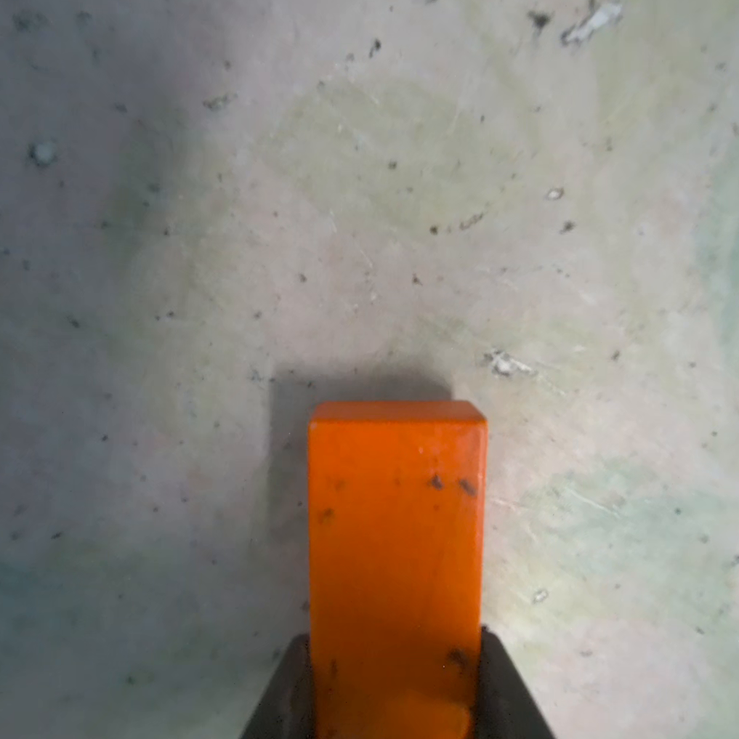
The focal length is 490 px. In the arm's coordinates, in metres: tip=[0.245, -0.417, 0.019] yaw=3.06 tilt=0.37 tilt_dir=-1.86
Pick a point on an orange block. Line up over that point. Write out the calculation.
Orange block: at (397, 458)
Going straight down, the gripper lands at: (394, 641)
Gap right in the image ~ -0.001 m
Gap up in the image ~ 0.038 m
Image right, in the arm's axes = (cos(yaw), sin(yaw)) = (cos(3.06), sin(3.06)) = (-0.997, 0.082)
Image up, in the arm's axes = (-sin(yaw), cos(yaw)) = (-0.082, -0.997)
Move = gap right * image right + gap up * image up = -0.001 * (-0.997, 0.082) + 0.038 * (-0.082, -0.997) = (-0.002, -0.038) m
Goal = tip + move = (0.245, -0.417) + (-0.002, -0.038) = (0.243, -0.455) m
Distance to move = sqrt((-0.002)**2 + (-0.038)**2) = 0.038 m
Lined up before the move (within 0.02 m)? 0.038 >= 0.02, so no
